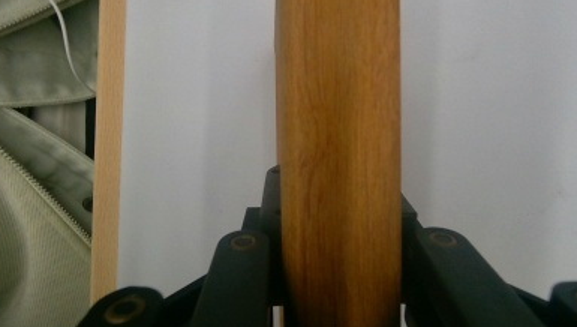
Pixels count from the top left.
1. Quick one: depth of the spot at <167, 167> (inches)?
7.3
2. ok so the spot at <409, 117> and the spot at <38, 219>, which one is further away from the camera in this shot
spot at <38, 219>
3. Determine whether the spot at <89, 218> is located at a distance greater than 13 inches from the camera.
No
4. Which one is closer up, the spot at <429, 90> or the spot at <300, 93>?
spot at <300, 93>
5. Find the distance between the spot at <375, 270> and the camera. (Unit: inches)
2.7
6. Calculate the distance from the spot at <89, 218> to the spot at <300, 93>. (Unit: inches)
8.5
